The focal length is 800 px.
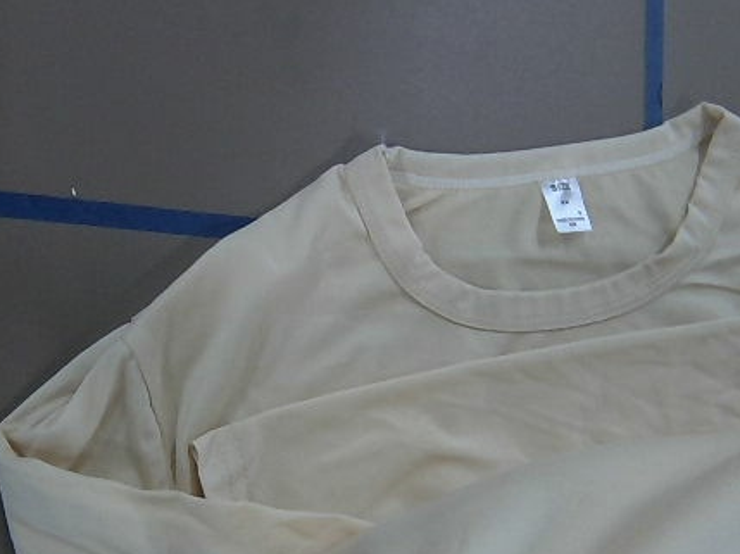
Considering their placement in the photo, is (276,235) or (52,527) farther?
(276,235)

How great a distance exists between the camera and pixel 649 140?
0.389m

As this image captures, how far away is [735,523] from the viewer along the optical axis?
26.8 centimetres

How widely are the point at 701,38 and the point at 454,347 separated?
0.197 meters

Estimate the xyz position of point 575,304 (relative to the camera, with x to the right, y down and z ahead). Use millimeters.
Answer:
(92, 13, 369)

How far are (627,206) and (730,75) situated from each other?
0.296ft

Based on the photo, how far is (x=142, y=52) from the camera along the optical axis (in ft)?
1.069

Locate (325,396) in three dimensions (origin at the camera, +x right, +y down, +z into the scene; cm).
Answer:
(-1.9, 4.9, 33.1)

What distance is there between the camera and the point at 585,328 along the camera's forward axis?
36.9cm

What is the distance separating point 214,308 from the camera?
31.9 cm

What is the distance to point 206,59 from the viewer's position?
33.3cm

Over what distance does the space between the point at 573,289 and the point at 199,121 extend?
0.591 ft

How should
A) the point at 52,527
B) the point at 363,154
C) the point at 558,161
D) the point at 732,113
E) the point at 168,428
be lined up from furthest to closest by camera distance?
the point at 732,113, the point at 558,161, the point at 363,154, the point at 168,428, the point at 52,527

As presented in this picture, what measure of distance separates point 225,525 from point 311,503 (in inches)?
1.43

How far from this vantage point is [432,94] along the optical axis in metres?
0.361

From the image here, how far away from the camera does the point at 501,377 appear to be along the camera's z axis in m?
0.354

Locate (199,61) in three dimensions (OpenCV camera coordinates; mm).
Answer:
(-71, -89, 332)

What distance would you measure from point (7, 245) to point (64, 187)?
3.2 centimetres

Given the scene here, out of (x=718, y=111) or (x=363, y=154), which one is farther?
(x=718, y=111)

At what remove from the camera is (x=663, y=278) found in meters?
0.382

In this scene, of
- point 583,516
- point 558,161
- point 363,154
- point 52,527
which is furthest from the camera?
point 558,161

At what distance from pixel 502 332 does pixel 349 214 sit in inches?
3.36

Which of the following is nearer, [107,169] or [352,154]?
[107,169]
